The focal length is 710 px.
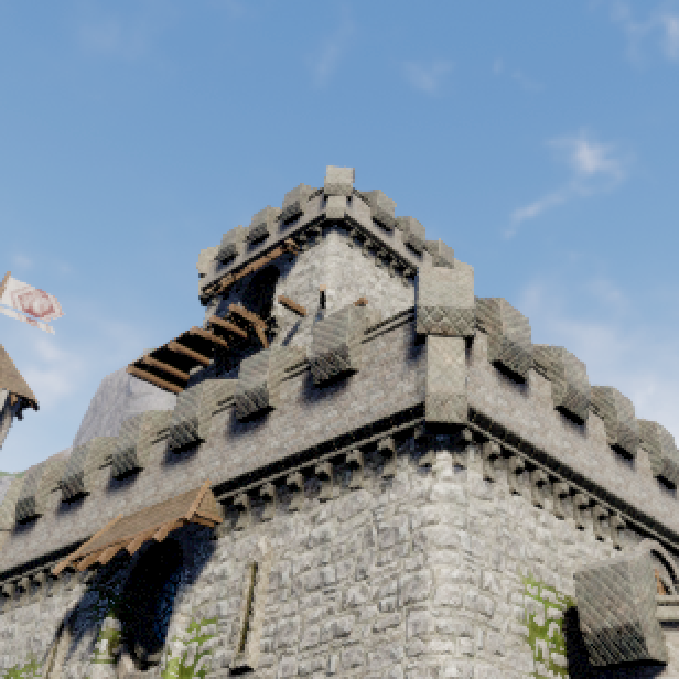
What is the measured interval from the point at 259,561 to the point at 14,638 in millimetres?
11775

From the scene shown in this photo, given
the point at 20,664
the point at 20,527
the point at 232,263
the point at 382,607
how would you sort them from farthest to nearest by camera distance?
the point at 232,263
the point at 20,527
the point at 20,664
the point at 382,607

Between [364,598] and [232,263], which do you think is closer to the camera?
[364,598]

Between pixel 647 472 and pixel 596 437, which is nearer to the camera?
pixel 596 437

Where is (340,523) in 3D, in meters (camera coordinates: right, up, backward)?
(0.18, -4.06, -16.71)

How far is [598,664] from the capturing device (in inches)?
588

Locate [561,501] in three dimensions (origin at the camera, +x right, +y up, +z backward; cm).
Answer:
(568, -407, -1788)

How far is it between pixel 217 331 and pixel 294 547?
1835cm

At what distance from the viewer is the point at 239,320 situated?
3367cm

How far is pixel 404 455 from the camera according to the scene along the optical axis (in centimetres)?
1611

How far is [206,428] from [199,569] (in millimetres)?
3826

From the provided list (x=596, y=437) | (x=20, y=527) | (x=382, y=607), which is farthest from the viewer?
(x=20, y=527)

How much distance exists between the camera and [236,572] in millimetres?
18701

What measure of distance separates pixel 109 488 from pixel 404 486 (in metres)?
12.5

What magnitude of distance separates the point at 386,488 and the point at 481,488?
81.7 inches

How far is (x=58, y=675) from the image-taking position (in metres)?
22.5

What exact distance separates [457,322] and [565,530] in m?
6.04

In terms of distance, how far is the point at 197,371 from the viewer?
3714 cm

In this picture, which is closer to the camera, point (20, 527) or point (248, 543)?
point (248, 543)

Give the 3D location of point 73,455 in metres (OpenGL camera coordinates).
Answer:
(-8.78, -3.79, -26.63)

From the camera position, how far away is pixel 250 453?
19.8 m

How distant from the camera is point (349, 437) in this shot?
1718cm

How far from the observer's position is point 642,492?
69.3 feet
